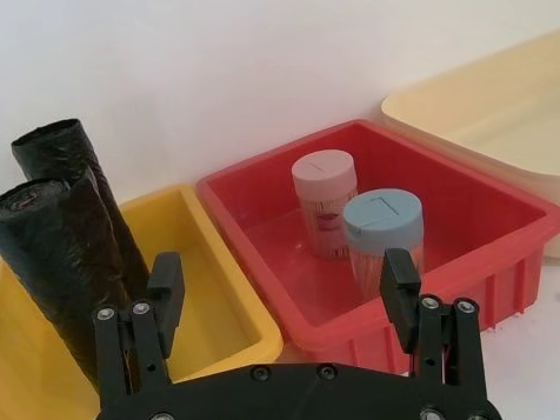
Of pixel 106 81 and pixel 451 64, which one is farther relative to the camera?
pixel 451 64

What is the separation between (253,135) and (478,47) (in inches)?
11.19

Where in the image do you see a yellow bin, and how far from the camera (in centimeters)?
(234, 298), 30.2 centimeters

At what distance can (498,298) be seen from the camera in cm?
28.6

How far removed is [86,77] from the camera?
35.7cm

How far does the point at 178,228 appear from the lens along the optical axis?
43.1 cm

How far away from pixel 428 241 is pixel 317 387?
298 mm

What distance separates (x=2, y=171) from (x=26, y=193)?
146 mm

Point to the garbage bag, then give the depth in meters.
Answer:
(51,254), 0.224 meters

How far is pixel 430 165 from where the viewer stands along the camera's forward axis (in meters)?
0.376

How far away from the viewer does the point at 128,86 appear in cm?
37.4

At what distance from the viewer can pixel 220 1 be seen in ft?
1.261

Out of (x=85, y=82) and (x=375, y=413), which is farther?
(x=85, y=82)

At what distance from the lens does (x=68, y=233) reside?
227 mm

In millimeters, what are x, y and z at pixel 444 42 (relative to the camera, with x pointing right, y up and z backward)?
(175, 178, -502)

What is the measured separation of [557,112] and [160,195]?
0.485 metres

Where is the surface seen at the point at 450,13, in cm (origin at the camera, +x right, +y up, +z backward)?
(17.7, 20.5, -49.3)

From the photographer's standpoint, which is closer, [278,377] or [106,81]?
[278,377]

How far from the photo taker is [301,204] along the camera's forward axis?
38.2cm
